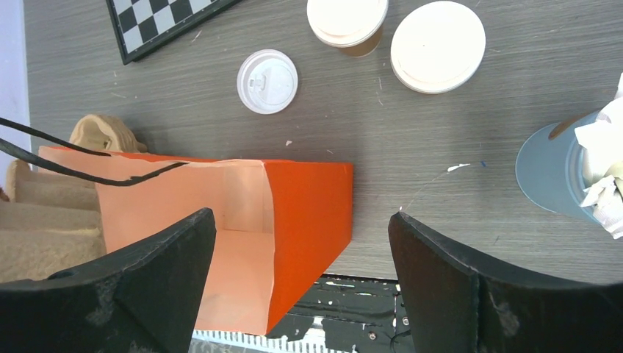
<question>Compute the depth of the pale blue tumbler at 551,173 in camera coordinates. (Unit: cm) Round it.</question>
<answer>28</answer>
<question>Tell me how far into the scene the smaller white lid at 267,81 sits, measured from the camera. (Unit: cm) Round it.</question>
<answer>47</answer>
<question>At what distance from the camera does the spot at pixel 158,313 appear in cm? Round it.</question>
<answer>9</answer>
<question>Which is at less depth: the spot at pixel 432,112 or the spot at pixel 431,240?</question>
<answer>spot at pixel 431,240</answer>
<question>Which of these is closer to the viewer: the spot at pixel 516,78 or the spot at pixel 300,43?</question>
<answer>spot at pixel 516,78</answer>
